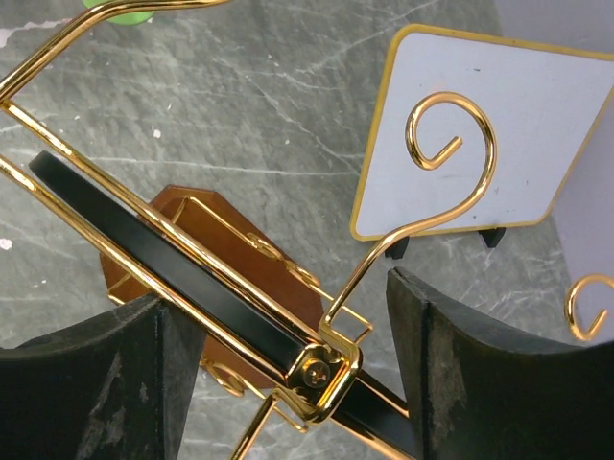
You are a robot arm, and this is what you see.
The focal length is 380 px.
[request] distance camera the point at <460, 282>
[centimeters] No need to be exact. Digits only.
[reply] 49
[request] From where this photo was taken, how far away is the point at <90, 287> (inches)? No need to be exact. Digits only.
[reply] 13
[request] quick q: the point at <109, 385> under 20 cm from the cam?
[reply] Yes
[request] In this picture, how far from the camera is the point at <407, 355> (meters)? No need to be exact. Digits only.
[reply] 0.12
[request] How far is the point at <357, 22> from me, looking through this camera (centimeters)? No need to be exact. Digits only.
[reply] 44
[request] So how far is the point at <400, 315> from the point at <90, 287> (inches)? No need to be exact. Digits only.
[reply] 13
